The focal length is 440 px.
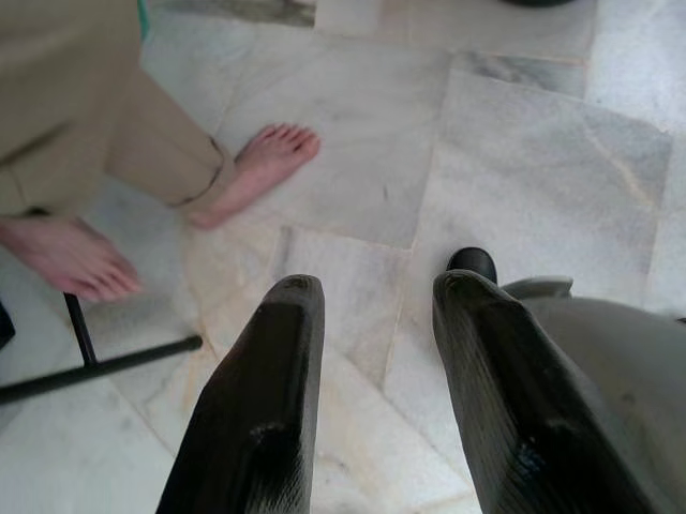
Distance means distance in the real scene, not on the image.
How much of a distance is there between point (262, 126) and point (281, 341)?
2.316ft

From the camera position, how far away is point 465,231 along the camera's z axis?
649 millimetres

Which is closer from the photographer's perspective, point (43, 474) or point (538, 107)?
point (538, 107)

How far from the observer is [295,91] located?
0.721 m

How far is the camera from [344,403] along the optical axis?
648 mm

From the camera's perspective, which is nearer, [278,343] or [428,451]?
[278,343]

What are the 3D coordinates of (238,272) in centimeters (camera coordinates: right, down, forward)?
(-17.5, 2.8, 70.0)

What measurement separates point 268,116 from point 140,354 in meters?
0.419

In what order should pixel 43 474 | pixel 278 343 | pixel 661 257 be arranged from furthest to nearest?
pixel 43 474
pixel 661 257
pixel 278 343

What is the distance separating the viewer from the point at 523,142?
64.9cm

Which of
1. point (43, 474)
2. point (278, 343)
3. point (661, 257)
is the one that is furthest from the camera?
point (43, 474)

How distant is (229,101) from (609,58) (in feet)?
1.963

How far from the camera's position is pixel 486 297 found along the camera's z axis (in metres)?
0.080

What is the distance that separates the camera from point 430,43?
2.258 ft

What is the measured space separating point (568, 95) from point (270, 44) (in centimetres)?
48.6

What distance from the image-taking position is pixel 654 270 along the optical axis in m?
0.606

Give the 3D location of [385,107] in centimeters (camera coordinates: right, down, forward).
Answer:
(6.0, -23.4, 69.1)

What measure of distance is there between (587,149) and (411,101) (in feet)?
0.890

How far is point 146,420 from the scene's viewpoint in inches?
27.85

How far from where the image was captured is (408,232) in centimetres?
66.3

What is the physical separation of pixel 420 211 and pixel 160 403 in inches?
20.43

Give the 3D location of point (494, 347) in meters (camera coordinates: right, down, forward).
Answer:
(0.023, 0.014, 0.068)

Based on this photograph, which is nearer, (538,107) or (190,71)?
(538,107)
